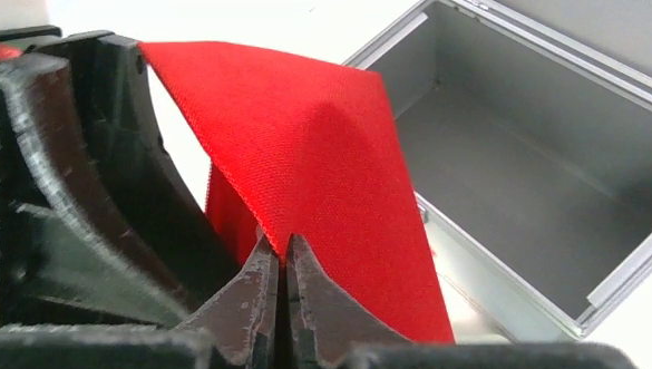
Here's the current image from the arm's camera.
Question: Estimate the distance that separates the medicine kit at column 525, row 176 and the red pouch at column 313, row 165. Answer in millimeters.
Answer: 336 mm

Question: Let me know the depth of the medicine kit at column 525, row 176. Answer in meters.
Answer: 0.439 m

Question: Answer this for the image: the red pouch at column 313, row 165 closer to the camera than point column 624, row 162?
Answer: yes

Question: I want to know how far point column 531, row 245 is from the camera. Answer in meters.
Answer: 0.409 m

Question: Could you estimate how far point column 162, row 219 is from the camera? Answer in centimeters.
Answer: 16.8 cm

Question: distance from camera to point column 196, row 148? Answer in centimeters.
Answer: 52.8 cm

